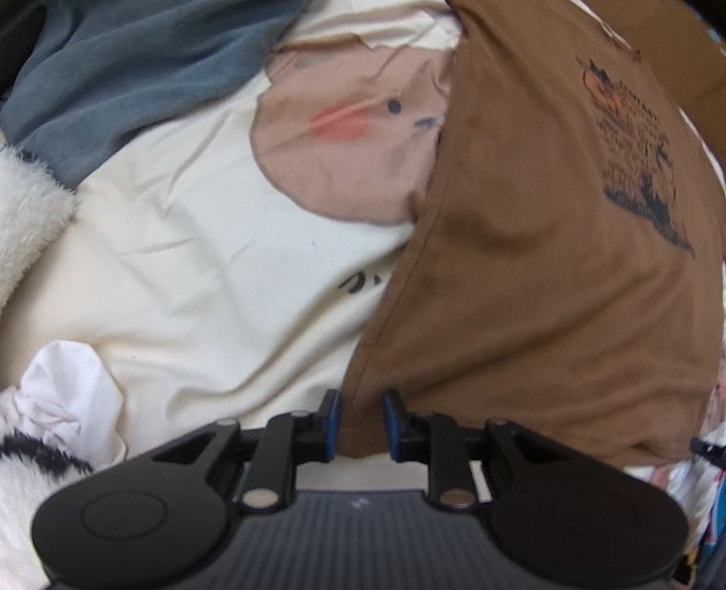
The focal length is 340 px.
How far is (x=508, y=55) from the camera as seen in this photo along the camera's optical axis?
0.199 meters

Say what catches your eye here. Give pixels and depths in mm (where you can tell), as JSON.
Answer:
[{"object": "grey-blue garment", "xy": [127, 73], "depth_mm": 130}, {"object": "crumpled white garment", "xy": [68, 386]}, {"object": "brown T-shirt", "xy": [536, 272], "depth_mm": 181}, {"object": "cream bedcover", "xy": [191, 272], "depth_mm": 146}]

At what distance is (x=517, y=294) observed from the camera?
17.5 centimetres

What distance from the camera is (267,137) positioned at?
0.516 feet

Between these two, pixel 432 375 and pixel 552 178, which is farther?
pixel 552 178

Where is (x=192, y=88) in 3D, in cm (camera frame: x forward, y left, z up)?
(14.6, 9.6, 13.4)

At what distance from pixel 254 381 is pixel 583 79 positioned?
40.9cm

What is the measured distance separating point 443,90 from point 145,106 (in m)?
0.192

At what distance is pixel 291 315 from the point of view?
0.148 metres

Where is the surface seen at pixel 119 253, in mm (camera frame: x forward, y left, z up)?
(142, 125, 34)

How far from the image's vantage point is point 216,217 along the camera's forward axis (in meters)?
0.148

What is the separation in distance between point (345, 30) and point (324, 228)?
0.166 metres

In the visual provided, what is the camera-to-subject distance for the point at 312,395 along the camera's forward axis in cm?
16.0

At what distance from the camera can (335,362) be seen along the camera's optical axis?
16.4 centimetres

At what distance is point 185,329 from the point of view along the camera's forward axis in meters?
0.146

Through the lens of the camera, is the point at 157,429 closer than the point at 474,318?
Yes

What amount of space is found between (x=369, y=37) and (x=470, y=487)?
267 millimetres
